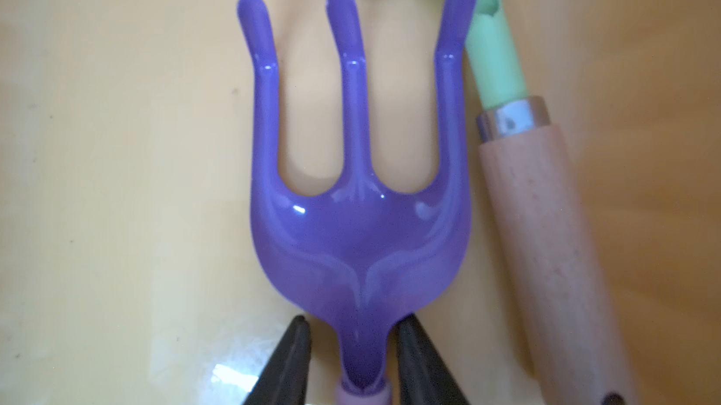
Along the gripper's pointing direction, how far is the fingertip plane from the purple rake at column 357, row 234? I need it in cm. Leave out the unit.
1.2
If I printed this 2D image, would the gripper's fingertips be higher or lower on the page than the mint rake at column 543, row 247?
lower
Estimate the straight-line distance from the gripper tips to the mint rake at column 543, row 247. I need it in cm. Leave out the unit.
6.0
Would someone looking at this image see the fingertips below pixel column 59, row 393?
nope
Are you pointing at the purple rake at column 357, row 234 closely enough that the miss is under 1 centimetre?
nope
